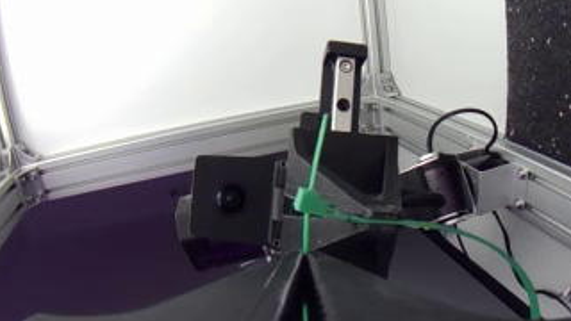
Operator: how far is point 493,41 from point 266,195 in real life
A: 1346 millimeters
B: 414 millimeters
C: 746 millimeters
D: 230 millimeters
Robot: B
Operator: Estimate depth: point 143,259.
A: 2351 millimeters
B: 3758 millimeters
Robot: A
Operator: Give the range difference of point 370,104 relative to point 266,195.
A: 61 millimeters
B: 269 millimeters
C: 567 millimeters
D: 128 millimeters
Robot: C
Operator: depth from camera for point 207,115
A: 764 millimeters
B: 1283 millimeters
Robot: A
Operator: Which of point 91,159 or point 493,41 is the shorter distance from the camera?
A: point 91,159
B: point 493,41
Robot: B
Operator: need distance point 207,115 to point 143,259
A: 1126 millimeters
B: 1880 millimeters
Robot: B
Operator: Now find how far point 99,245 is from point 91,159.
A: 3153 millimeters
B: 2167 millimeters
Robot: B
